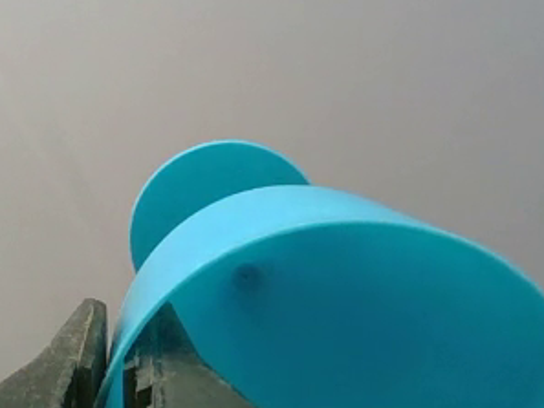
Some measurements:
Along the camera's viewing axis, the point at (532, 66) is twenty-six inches out.
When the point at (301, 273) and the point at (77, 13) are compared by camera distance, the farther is the point at (77, 13).
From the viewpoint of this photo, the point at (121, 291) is thirty-five inches away.
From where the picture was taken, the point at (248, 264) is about seven inches away.
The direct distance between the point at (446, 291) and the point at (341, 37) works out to twenty-two inches.
